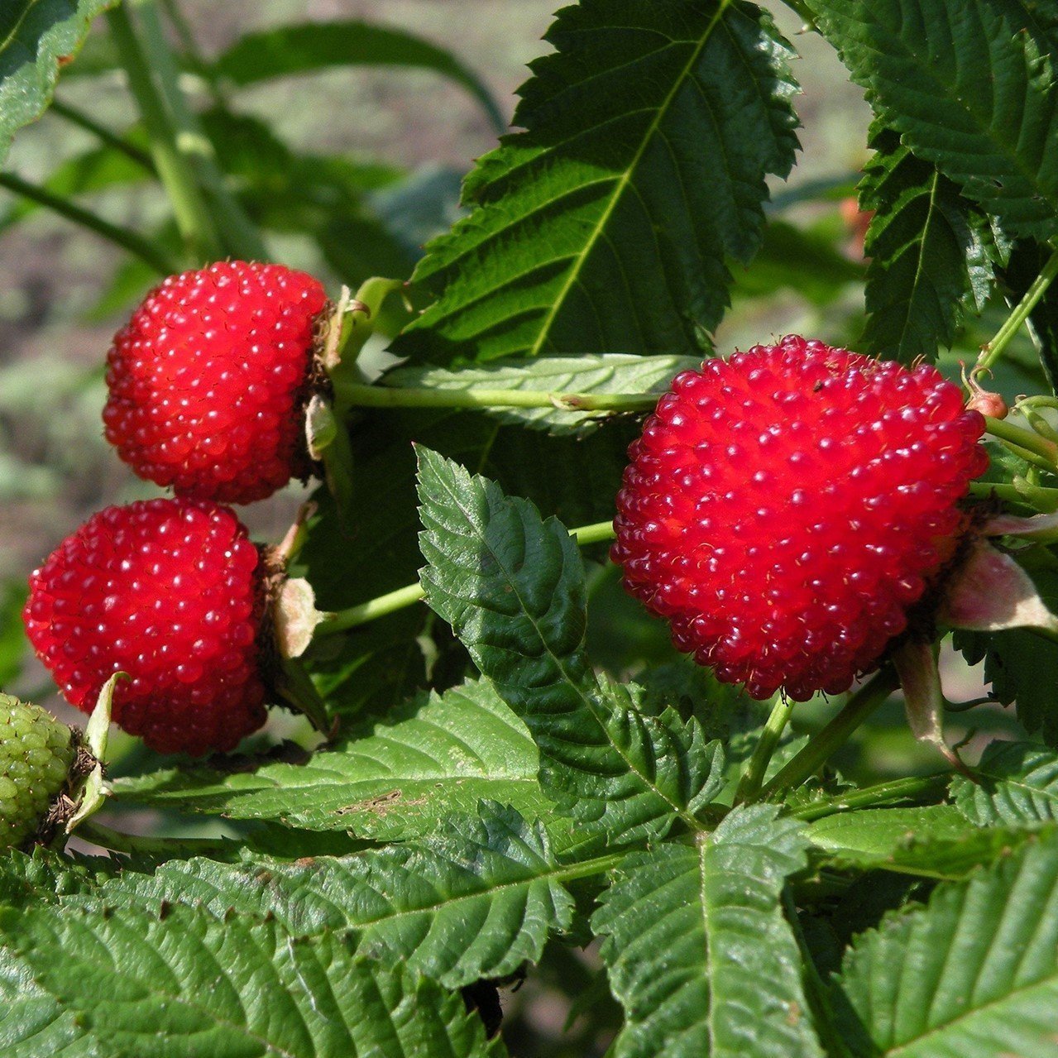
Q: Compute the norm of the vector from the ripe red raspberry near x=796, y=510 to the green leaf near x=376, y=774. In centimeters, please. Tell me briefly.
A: Around 4.2 centimeters, point to point.
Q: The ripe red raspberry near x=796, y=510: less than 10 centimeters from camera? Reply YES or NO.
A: NO.
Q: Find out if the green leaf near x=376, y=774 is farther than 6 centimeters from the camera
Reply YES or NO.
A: YES.
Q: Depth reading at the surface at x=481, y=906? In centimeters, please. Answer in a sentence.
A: It's 13.0 centimeters away.
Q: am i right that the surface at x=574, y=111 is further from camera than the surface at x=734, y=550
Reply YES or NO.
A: YES.
